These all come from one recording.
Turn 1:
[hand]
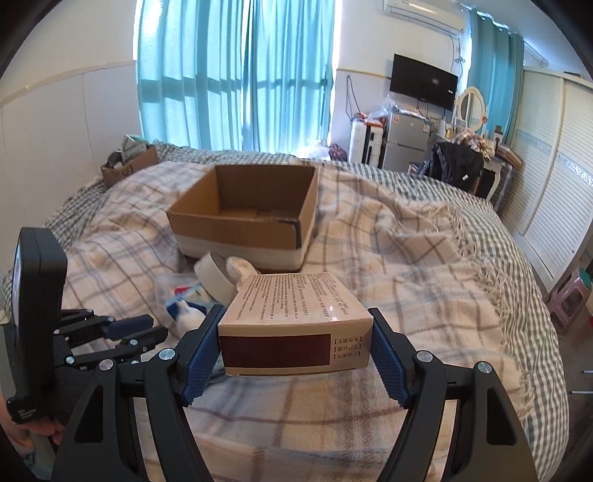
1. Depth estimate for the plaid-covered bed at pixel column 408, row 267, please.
33.1 centimeters from the camera.
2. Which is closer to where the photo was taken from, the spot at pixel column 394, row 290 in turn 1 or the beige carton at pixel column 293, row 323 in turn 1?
The beige carton at pixel column 293, row 323 in turn 1 is closest.
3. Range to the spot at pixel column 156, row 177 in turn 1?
Somewhere near 55.2 centimeters.
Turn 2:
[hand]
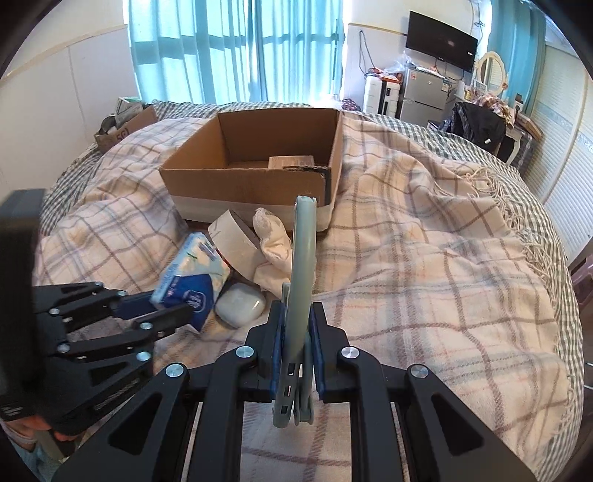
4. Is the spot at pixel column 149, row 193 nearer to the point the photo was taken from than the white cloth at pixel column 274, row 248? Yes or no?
No.
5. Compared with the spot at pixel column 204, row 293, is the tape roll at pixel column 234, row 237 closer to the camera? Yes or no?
No.
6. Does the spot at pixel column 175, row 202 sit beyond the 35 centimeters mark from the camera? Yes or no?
No.
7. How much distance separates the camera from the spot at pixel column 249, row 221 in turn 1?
Roughly 30.0 centimeters from the viewpoint.
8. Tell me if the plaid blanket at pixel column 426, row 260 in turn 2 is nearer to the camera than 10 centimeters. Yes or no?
No.
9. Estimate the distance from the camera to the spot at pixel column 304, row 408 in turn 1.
I'd estimate 14.1 centimeters.
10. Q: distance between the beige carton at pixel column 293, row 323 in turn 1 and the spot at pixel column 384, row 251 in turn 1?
33.9 centimeters
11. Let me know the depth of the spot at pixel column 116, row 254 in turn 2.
About 22.1 centimeters from the camera.
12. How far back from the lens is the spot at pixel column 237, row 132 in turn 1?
It's 210.2 centimeters away.
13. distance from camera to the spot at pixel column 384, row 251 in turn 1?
The spot at pixel column 384, row 251 in turn 1 sits about 39.0 centimeters away.
